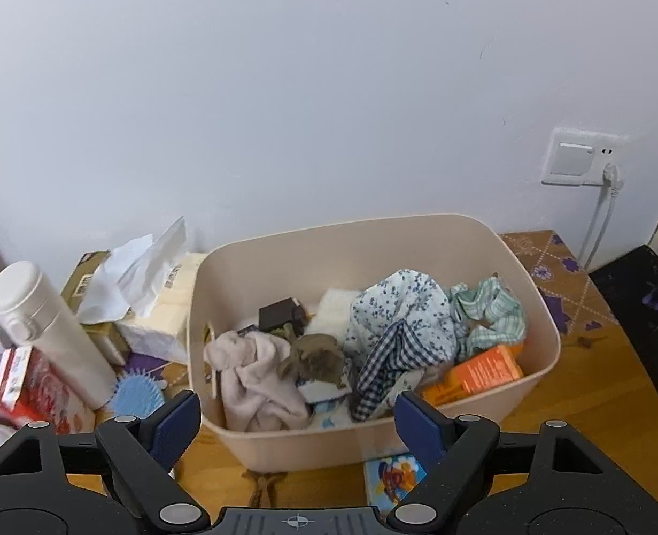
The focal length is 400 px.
Distance, the desk located at (x=584, y=412) to the dark box located at (x=280, y=313)?
A: 36 cm B: 25 cm
A

Distance, the green checked cloth located at (x=492, y=309) to the orange box located at (x=481, y=372)?
A: 16 cm B: 4 cm C: 10 cm D: 6 cm
D

Distance, the red box located at (x=32, y=393) to the pink cloth located at (x=253, y=380)?
A: 43 cm B: 9 cm C: 20 cm D: 91 cm
C

Distance, the card located at (x=387, y=479) to the white flask located at (x=42, y=326)?
A: 148 cm B: 33 cm C: 70 cm D: 312 cm
B

Distance, the blue brush located at (x=136, y=393) to the tissue pack located at (x=163, y=305)?
A: 5 cm B: 10 cm C: 42 cm D: 20 cm
B

Distance, the floral cloth located at (x=397, y=309) to pixel (x=1, y=463)?
A: 33 cm B: 19 cm
A

